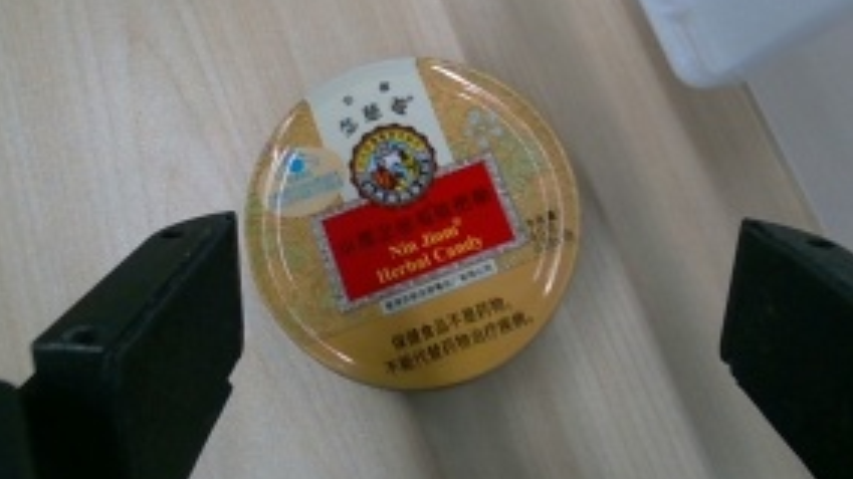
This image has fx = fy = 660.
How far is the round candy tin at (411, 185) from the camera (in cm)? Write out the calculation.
Actual size ≈ 6.9 cm
Edge pixels: (411, 58), (411, 387)
Apparent size = 387 - 58 = 329 px
Depth = focal length * actual size / apparent size = 660 * 6.9 / 329 = 13.8 cm
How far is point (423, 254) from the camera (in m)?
0.134
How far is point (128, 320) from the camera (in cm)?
6.7
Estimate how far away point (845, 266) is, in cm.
7.8
